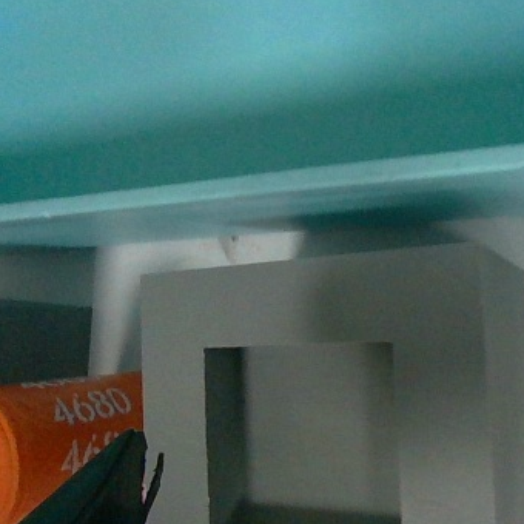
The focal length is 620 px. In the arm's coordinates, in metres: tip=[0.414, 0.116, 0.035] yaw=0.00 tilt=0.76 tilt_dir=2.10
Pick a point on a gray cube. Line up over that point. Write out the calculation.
Gray cube: at (338, 401)
Spot straight below the gripper: (424, 419)
Error right in the picture ≈ -0.025 m
Error up in the picture ≈ 0.002 m
Picture right, in the arm's axes = (cos(yaw), sin(yaw)) = (cos(0.00), sin(0.00)) = (1.000, 0.000)
Picture up, in the arm's axes = (-sin(yaw), cos(yaw)) = (0.000, 1.000)
Move = error right · picture right + error up · picture up = -0.025 · (1.000, 0.000) + 0.002 · (0.000, 1.000) = (-0.025, 0.002) m
Goal = tip + move = (0.414, 0.116) + (-0.025, 0.002) = (0.389, 0.118) m
Length of the move = √((-0.025)² + 0.002²) = 0.025 m
Lined up before moving (within 0.02 m)? 0.025 ≥ 0.02, so no
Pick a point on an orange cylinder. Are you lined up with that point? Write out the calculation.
Orange cylinder: at (2, 444)
Spot straight below the gripper: (424, 419)
Error right in the picture ≈ -0.132 m
Error up in the picture ≈ -0.015 m
Picture right, in the arm's axes = (cos(yaw), sin(yaw)) = (cos(0.00), sin(0.00)) = (1.000, 0.000)
Picture up, in the arm's axes = (-sin(yaw), cos(yaw)) = (0.000, 1.000)
Move = error right · picture right + error up · picture up = -0.132 · (1.000, 0.000) + (-0.015) · (0.000, 1.000) = (-0.132, -0.015) m
Goal = tip + move = (0.414, 0.116) + (-0.132, -0.015) = (0.282, 0.101) m
Length of the move = √((-0.132)² + (-0.015)²) = 0.133 m
Lined up (within 0.02 m)? 0.133 ≥ 0.02, so no
